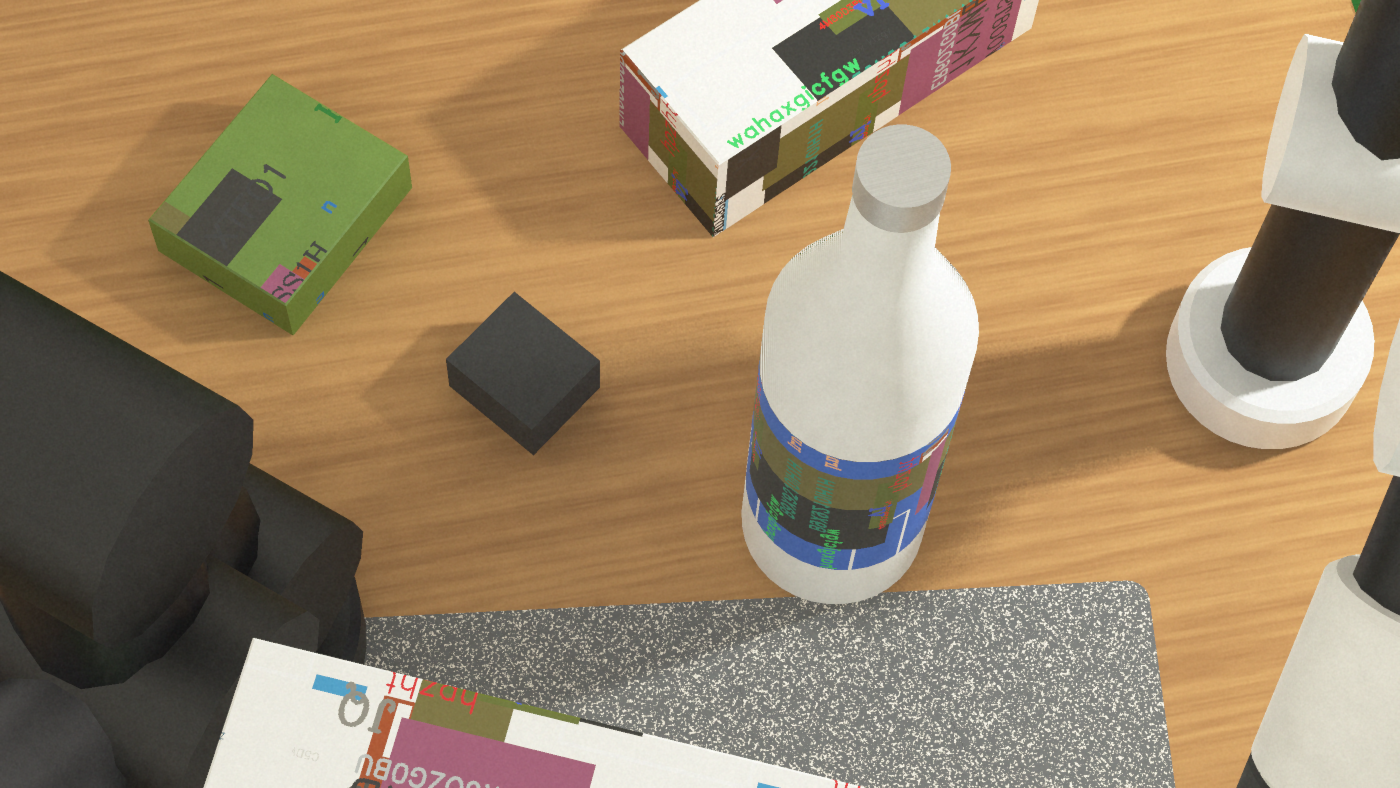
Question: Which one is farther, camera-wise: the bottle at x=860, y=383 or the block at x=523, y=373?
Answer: The block

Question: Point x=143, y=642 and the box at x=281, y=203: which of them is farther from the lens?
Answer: The box at x=281, y=203

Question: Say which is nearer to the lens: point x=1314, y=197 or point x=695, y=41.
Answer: Point x=1314, y=197

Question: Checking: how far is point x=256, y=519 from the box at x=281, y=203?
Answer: Roughly 21.8 cm

